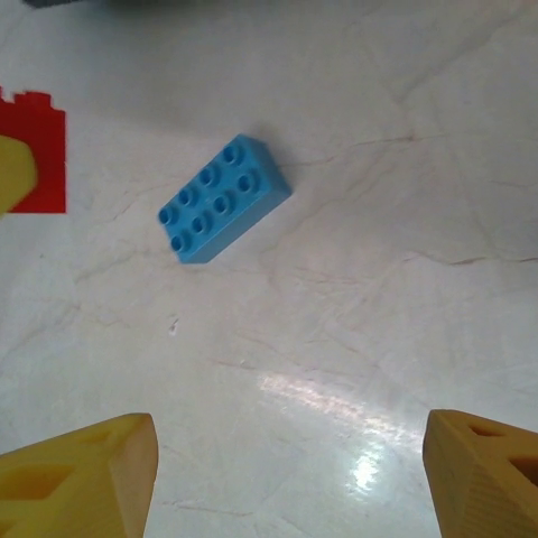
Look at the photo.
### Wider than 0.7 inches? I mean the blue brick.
Yes.

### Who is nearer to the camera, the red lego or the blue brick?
Comparing the red lego and the blue brick, the smaller distance from the camera belongs to the red lego.

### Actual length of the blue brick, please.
Measured along its longest side, the blue brick is about 2.5 inches.

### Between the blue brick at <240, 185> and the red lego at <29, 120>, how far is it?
The red lego at <29, 120> and the blue brick at <240, 185> are 3.3 inches apart.

